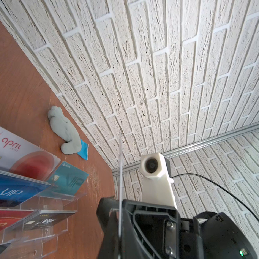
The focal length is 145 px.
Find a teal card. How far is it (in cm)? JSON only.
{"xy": [68, 179], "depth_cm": 24.1}
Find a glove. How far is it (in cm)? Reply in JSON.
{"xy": [66, 134], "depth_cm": 45.1}
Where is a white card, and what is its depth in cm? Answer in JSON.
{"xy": [17, 152], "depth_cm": 15.2}
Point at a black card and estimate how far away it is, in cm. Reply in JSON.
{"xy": [48, 219], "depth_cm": 22.1}
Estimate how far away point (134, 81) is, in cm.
53.0
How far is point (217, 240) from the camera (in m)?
0.184
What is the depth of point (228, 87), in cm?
61.6
